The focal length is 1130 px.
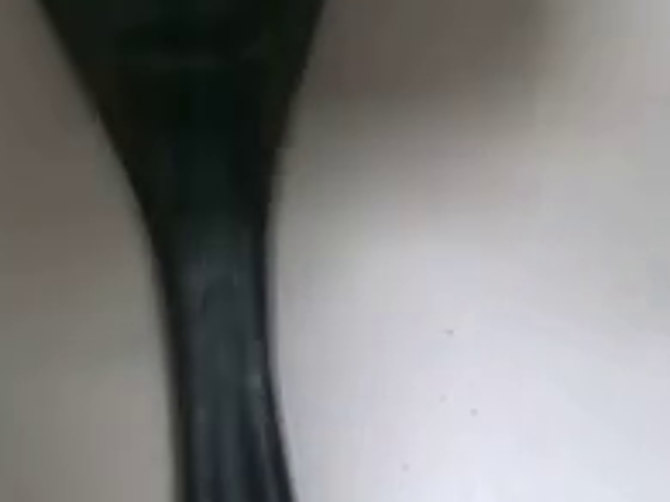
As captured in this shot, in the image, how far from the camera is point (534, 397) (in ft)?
0.639

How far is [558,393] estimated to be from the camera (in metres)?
0.195

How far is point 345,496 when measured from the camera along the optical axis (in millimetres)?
197

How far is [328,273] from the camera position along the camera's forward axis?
0.186 meters

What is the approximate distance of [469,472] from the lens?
19.8 cm

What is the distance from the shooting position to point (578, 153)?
18.3 cm

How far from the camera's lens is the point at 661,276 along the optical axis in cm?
19.0

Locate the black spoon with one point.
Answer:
[201,170]
